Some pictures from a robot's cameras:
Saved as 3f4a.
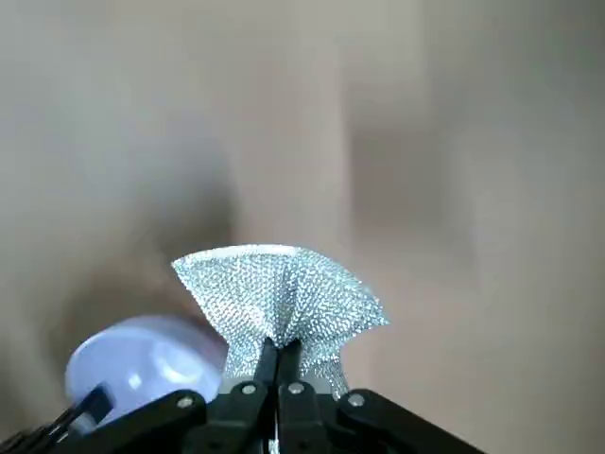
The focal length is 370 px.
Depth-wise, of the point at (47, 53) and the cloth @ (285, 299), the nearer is the cloth @ (285, 299).
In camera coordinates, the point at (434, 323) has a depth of 28.1 cm.
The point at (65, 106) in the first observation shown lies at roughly 26.1 cm from the camera.
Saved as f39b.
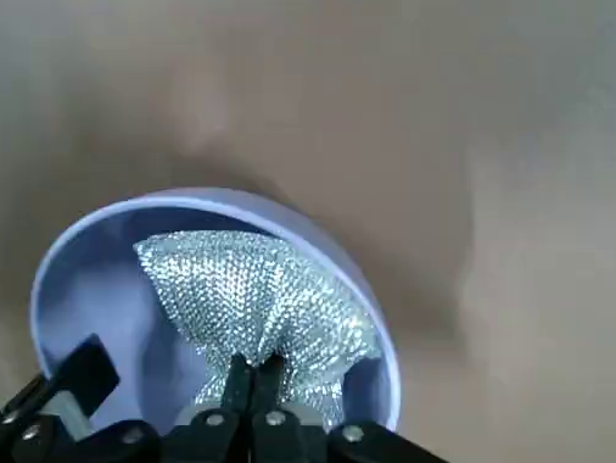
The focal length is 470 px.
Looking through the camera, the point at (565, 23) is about 15.6 cm away.
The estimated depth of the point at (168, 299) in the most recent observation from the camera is 16.6 cm.
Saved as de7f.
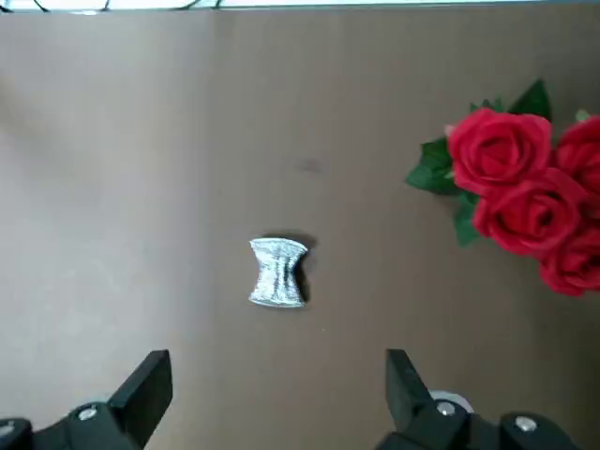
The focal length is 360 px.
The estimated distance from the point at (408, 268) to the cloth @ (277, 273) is 22.2 cm.
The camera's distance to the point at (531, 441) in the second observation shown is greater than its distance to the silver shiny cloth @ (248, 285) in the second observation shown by 7.6 cm.
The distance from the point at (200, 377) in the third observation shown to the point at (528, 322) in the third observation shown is 58.2 cm.
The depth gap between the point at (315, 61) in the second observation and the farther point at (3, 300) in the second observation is 7.3 cm.
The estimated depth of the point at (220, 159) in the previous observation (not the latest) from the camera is 19.3 cm.
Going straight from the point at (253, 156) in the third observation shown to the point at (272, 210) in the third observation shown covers 9.7 cm.
